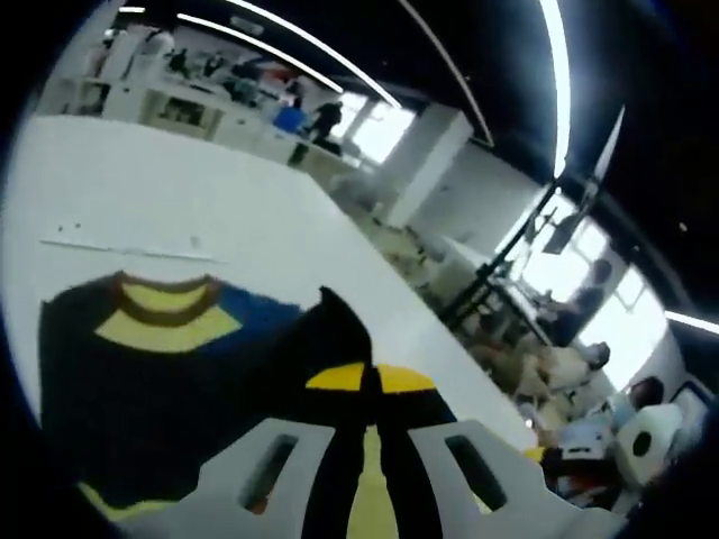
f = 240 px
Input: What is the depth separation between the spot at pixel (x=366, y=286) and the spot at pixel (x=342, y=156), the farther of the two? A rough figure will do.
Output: 203cm.
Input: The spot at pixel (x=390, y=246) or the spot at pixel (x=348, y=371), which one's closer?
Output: The spot at pixel (x=348, y=371).
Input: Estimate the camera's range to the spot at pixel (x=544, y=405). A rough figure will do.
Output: 102cm.
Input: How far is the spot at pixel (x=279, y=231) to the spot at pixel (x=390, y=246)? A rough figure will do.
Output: 310cm.
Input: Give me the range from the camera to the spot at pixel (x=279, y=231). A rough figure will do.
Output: 45cm.
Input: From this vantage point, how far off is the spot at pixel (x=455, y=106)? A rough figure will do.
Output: 352cm.
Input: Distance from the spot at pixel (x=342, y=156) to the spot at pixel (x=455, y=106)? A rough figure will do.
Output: 277cm.
